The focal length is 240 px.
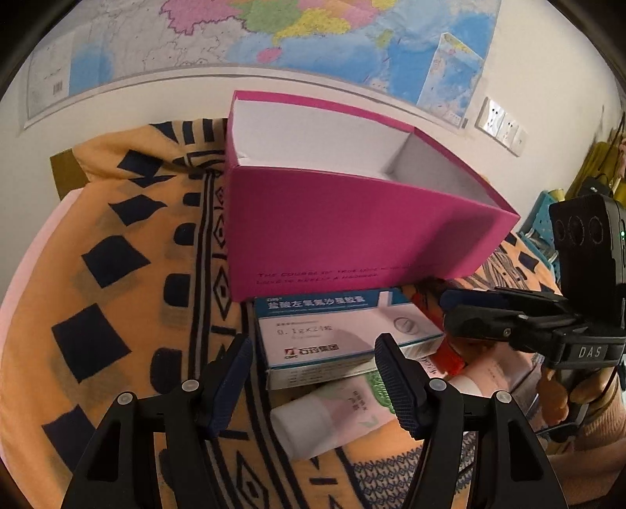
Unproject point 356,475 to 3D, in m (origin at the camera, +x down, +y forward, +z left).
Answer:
(0.117, 0.103, -0.025)

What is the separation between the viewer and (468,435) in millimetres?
127

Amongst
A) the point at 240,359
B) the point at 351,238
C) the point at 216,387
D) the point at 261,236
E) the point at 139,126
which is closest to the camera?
the point at 216,387

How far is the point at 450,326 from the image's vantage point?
12.1cm

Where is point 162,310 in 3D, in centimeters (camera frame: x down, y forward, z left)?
(2.4, 14.6, 10.8)

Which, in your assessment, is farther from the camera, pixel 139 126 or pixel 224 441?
pixel 139 126

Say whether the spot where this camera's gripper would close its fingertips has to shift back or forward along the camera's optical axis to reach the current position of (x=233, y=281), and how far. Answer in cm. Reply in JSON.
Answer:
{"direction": "forward", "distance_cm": 1.9}

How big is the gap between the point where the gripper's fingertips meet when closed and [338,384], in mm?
29

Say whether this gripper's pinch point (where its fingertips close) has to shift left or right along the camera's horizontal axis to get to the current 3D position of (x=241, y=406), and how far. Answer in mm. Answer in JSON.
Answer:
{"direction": "left", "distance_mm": 42}

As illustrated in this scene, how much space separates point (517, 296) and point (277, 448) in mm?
198

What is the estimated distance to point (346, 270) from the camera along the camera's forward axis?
173 mm

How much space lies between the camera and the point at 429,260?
0.648 ft

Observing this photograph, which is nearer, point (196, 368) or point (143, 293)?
point (196, 368)

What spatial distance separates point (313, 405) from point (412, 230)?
0.413ft

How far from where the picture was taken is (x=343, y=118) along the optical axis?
291 millimetres

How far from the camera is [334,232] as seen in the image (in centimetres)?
13.7

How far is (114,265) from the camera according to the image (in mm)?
156

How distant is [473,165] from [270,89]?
49.3 cm

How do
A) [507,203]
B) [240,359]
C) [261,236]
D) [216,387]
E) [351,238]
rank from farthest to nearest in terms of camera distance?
[507,203]
[351,238]
[261,236]
[240,359]
[216,387]

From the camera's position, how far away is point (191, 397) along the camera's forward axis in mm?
63

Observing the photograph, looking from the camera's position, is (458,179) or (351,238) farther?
(458,179)

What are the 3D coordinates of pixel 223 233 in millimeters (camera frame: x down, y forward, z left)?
(-40, 213, 84)

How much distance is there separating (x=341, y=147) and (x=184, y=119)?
251 mm

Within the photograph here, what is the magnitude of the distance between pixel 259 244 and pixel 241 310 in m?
0.059

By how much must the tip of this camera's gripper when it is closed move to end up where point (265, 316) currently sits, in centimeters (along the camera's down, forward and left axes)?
(-1.1, 0.6, 2.8)

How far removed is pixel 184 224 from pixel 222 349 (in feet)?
0.450

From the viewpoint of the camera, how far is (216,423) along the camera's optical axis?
2.35 inches
